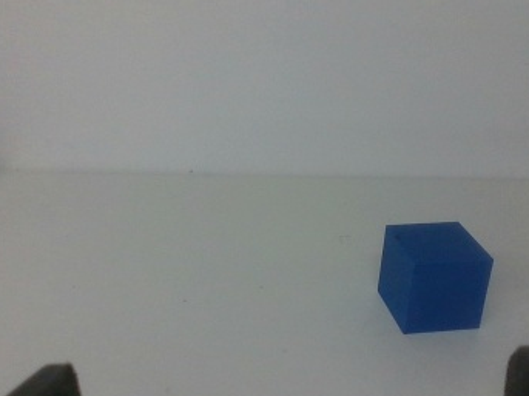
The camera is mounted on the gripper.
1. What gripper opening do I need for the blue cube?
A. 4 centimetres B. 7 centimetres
B
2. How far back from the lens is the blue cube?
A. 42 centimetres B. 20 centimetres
A
